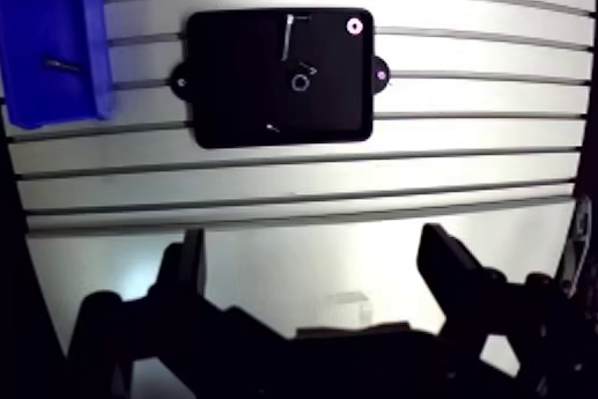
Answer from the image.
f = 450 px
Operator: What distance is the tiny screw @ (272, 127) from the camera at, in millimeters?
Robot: It's about 491 millimeters away.
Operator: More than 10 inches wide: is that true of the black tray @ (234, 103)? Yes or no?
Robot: No
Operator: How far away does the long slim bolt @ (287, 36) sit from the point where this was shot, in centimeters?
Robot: Somewhere near 45.2 centimeters.
